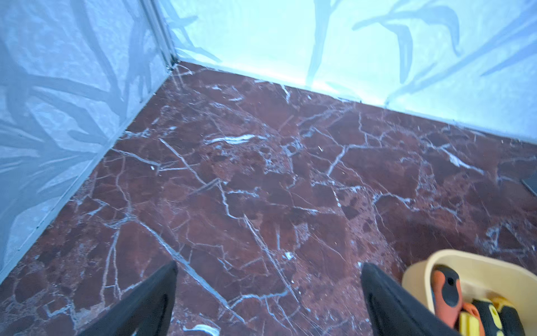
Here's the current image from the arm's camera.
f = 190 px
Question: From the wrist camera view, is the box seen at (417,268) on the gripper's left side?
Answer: no

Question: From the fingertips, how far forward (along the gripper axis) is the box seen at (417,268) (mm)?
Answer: Estimated 101mm.

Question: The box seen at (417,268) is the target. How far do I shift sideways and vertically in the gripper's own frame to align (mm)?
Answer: It's 199mm to the right and 135mm down.

